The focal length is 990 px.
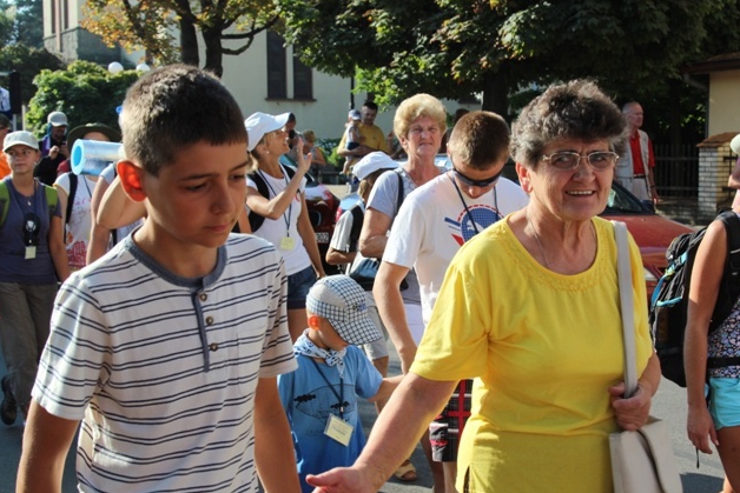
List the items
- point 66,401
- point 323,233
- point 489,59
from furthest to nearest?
point 489,59 → point 323,233 → point 66,401

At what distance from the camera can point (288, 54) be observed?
47041 millimetres

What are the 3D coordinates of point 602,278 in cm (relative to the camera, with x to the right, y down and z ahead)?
(67, 9, 282)

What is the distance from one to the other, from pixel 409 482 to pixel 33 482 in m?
3.83

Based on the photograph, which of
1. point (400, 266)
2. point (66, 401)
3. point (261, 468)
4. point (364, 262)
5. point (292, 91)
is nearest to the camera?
point (66, 401)

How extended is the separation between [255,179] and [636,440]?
4177mm

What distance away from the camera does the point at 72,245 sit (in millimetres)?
7529

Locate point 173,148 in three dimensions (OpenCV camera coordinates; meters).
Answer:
(-0.43, -0.22, 2.18)

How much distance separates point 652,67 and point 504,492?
17508mm

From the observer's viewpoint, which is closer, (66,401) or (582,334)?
(66,401)

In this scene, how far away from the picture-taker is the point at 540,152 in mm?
2852

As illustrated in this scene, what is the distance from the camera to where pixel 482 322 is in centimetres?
271

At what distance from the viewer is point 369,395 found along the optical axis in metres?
4.22

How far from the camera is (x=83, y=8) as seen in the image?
93.2ft

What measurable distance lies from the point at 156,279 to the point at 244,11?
25.3 meters

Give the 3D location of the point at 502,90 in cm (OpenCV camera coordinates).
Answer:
(277, -327, 2062)

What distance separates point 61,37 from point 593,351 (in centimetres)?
5930

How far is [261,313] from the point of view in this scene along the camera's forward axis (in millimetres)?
2442

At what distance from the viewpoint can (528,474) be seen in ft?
8.94

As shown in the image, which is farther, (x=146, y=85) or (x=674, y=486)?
(x=674, y=486)

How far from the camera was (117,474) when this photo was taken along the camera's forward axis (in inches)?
88.5

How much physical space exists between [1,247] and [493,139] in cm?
385

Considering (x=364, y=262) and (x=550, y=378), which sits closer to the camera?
(x=550, y=378)
